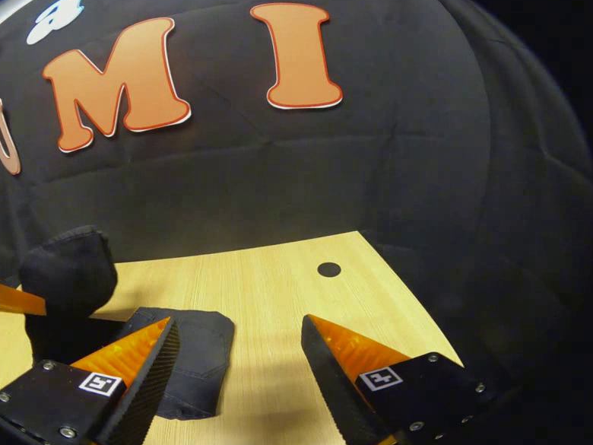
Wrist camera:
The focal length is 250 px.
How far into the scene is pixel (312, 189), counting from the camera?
Relative to the camera, pixel (312, 189) sits at a depth of 22.6 in.
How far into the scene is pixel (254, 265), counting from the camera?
Relative to the camera, pixel (254, 265) sits at a depth of 22.4 in.
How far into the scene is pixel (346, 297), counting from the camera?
Relative to the camera, pixel (346, 297) sits at a depth of 18.3 in.
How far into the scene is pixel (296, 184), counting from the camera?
Relative to the camera, pixel (296, 184) sits at a depth of 21.8 in.
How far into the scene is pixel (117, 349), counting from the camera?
Relative to the camera, pixel (117, 349) sits at a depth of 3.2 in.
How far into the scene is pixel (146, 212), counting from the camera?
Relative to the camera, pixel (146, 212) sits at a depth of 19.7 in.
